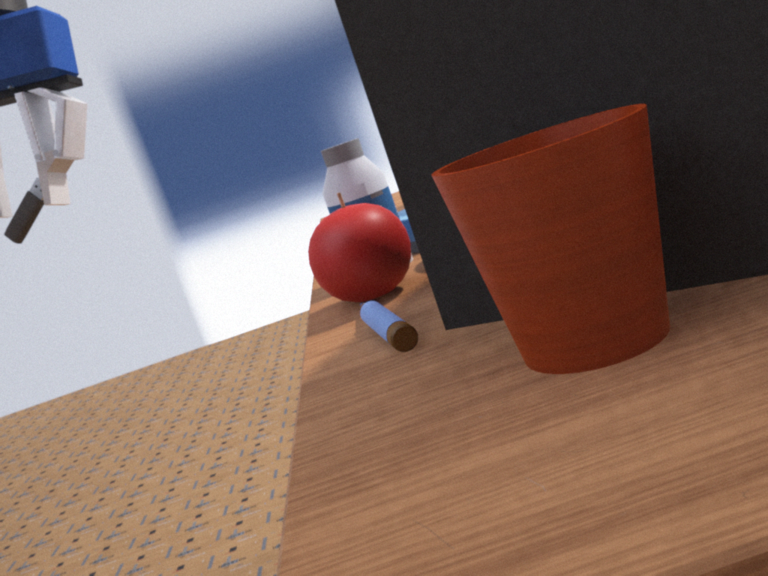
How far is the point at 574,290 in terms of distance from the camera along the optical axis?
0.889 ft

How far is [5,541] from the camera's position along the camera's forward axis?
9.527 feet

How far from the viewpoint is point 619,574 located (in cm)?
17.0

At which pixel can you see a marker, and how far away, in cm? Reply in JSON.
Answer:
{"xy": [389, 326], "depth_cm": 38.6}

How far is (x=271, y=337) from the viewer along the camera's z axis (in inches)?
186.00

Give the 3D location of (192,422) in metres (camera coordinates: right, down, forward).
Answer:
(-0.860, 0.604, 3.563)

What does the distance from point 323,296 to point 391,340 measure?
217 mm

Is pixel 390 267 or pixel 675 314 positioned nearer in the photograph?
pixel 675 314

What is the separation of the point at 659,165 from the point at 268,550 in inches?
79.61

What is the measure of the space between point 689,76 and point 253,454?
2.753 meters

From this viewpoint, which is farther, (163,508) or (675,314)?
(163,508)

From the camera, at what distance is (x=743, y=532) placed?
0.556 feet

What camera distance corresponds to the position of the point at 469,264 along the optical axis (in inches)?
14.77

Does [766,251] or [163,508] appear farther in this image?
[163,508]

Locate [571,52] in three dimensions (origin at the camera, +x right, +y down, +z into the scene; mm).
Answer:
(76, -95, 322)

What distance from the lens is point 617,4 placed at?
0.308 metres

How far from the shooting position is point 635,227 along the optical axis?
269 millimetres
